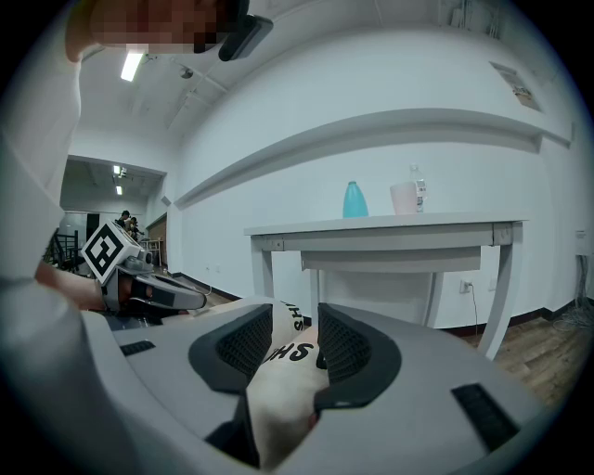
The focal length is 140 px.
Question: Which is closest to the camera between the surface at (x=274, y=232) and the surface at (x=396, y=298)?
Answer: That would be the surface at (x=274, y=232).

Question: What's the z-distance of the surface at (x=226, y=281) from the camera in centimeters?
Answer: It's about 154.2 cm away.

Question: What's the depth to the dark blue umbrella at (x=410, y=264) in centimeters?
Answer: This image doesn't seem to have a dark blue umbrella in it.

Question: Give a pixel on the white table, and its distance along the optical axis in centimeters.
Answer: (x=389, y=225), 25.3 cm

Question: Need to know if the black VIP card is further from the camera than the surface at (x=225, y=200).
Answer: The camera can't see the black VIP card from here.

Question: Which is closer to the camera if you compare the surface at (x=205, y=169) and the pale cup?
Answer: The pale cup.

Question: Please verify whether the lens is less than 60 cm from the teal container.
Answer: Yep

